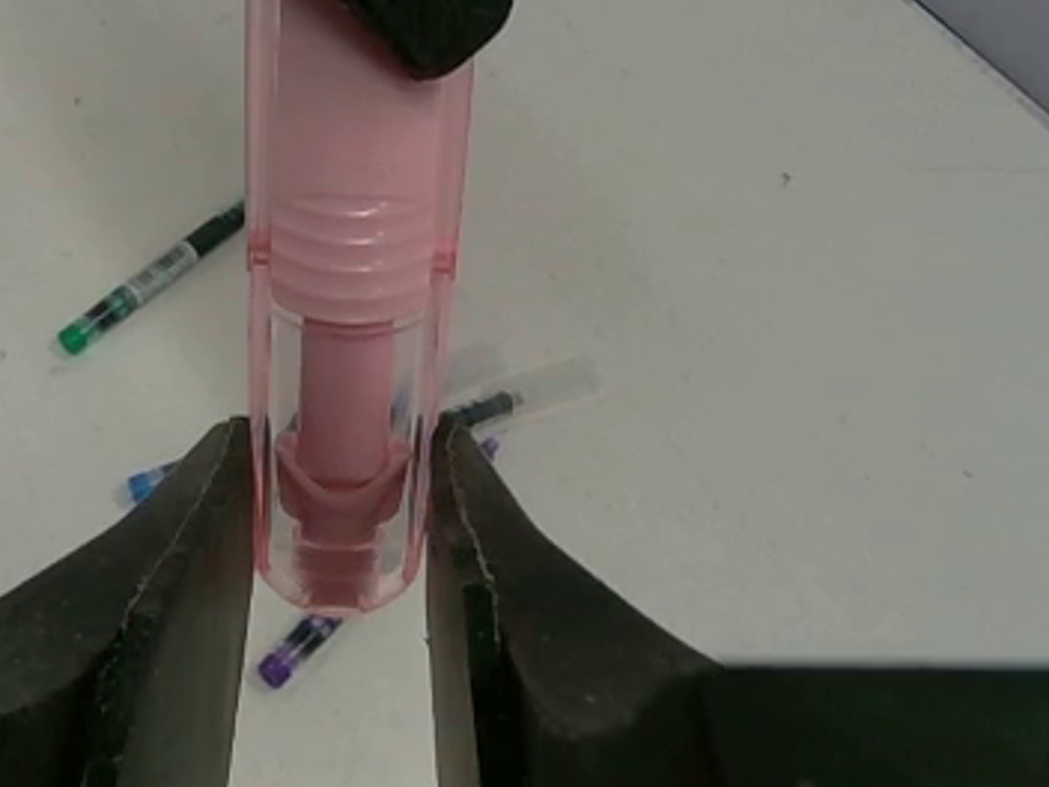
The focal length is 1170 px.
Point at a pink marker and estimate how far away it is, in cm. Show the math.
Location: (353, 144)
Opposite edges: (251, 268), (454, 268)
Span in the image = 454 - 251 = 203 px
Actual span ≈ 2.4 cm
Distance = focal length * actual span / span in the image = 1170 * 2.4 / 203 = 13.8 cm
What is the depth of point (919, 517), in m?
0.435
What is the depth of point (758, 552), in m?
0.411
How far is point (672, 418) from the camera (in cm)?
43.7
